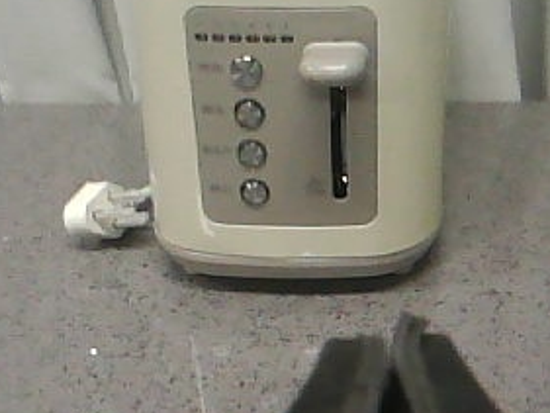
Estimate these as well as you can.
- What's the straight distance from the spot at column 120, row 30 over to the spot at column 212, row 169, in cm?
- 28.1 cm
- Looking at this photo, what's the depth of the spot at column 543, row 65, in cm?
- 69.2 cm
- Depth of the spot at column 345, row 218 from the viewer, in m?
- 0.460 m
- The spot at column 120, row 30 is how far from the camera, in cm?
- 70.2 cm
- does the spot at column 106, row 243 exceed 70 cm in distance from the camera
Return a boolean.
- False
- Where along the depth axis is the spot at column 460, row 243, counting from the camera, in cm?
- 52.5 cm
